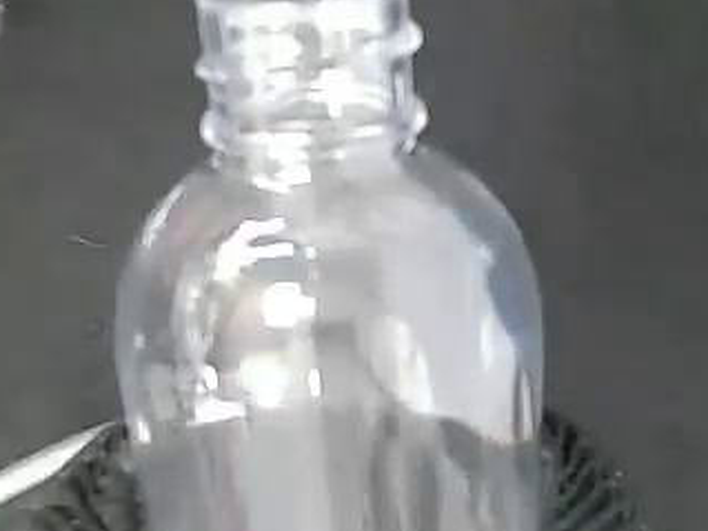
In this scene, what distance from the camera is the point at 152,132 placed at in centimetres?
20.8

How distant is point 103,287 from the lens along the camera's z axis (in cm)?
21.2

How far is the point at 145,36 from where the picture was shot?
0.205 m

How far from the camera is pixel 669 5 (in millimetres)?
212

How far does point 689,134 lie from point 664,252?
0.026m

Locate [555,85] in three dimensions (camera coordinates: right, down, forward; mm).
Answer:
(43, -38, 213)

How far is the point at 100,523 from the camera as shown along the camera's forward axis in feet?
0.351

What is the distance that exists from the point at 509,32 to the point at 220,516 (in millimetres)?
134

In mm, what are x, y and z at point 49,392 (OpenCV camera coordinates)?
(-64, 27, 215)

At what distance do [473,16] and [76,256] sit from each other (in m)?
0.096

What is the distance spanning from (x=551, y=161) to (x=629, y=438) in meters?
0.067

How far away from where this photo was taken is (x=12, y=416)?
21.5 centimetres

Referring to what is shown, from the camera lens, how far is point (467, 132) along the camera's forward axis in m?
0.213

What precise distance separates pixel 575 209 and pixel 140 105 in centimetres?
9.4

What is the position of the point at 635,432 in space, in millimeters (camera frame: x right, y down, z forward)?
(65, 38, 228)

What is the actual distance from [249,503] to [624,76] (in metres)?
0.141

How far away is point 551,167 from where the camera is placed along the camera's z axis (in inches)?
8.50

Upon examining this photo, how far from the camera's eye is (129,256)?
0.212 metres
